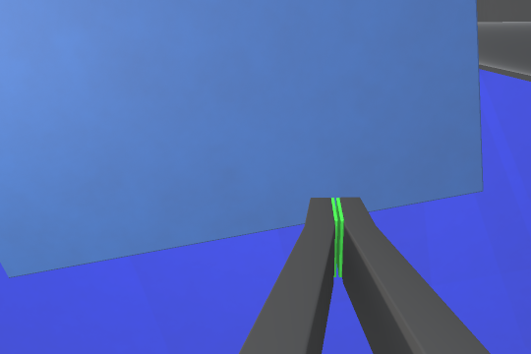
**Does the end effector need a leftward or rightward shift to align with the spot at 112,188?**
Left.

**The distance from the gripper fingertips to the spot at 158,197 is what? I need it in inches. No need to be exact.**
Approximately 14 in.

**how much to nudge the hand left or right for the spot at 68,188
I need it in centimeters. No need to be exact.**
Left: 27 cm.

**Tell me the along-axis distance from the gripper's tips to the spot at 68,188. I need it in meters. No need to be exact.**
Approximately 0.29 m.

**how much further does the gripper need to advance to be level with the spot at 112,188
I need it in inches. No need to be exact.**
Approximately 11 in.

